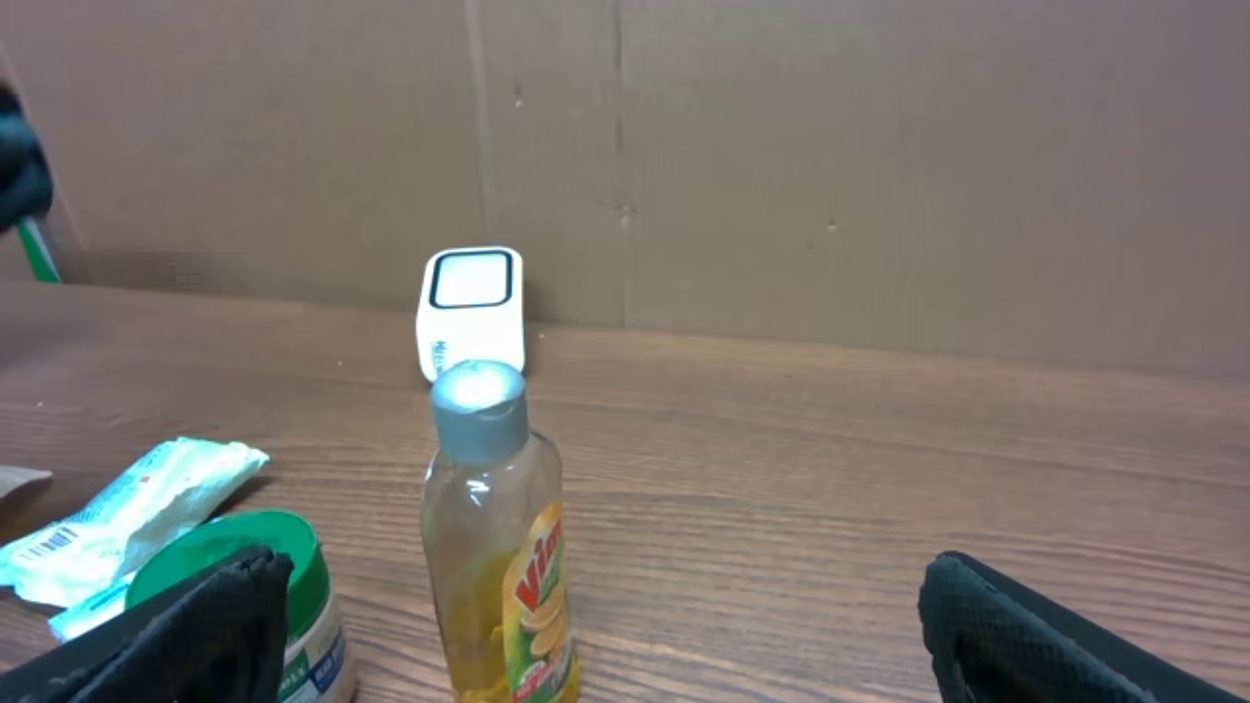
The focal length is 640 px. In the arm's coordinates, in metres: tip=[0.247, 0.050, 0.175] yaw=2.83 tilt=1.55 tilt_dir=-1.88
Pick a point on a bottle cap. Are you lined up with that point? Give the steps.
Bottle cap: at (479, 387)
Spot straight below the gripper: below the image
Error right in the image ~ -0.048 m
Error up in the image ~ 0.110 m
Image right, in the arm's axes = (cos(yaw), sin(yaw)) = (cos(2.83), sin(2.83)) = (-0.952, 0.307)
Image up, in the arm's axes = (-sin(yaw), cos(yaw)) = (-0.307, -0.952)
Move = error right * image right + error up * image up = -0.048 * (-0.952, 0.307) + 0.110 * (-0.307, -0.952) = (0.012, -0.119) m
Goal = tip + move = (0.247, 0.050) + (0.012, -0.119) = (0.259, -0.069) m
Length of the move = sqrt(0.012**2 + (-0.119)**2) = 0.120 m
Lined up (within 0.02 m)? 0.120 >= 0.02, so no
